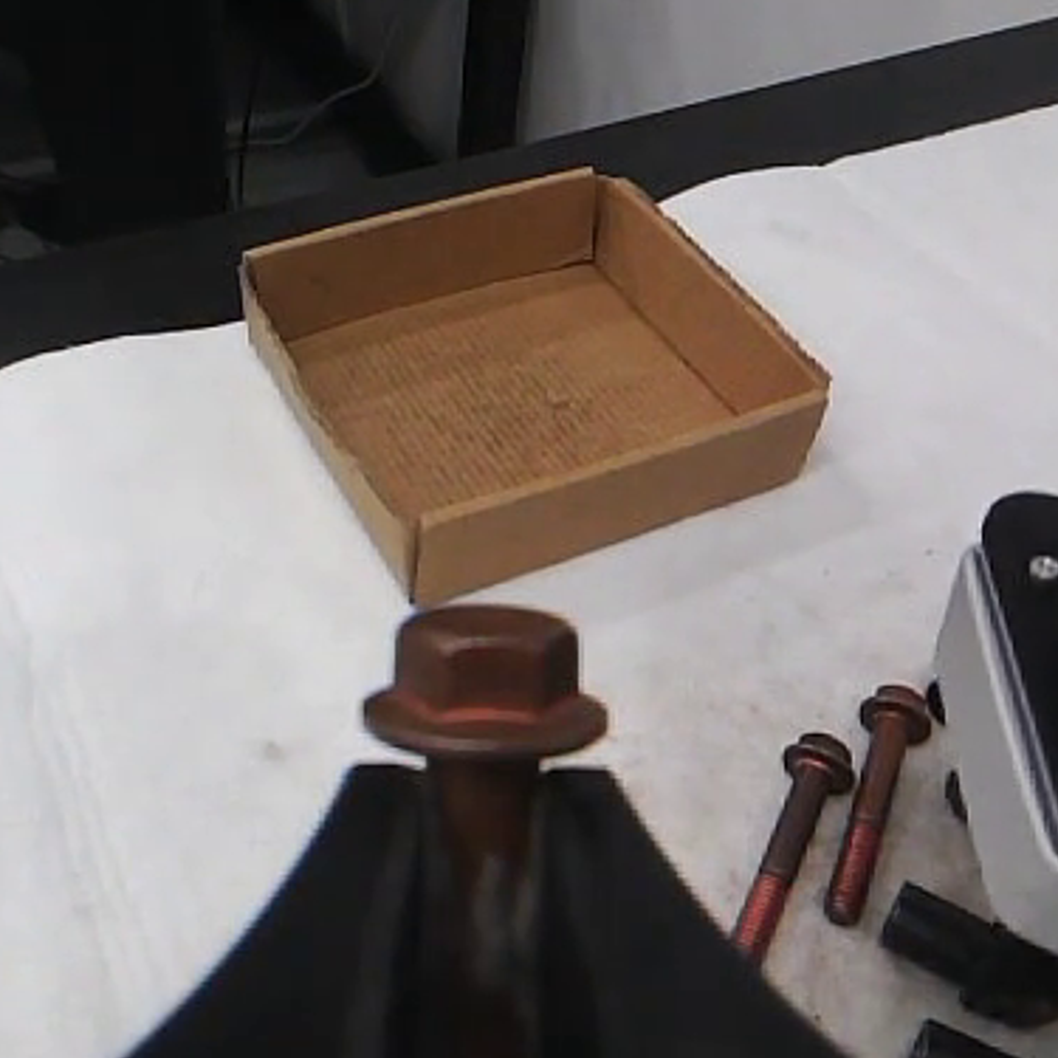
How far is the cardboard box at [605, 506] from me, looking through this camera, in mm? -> 443 mm
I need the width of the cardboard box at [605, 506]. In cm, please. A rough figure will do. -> 17 cm
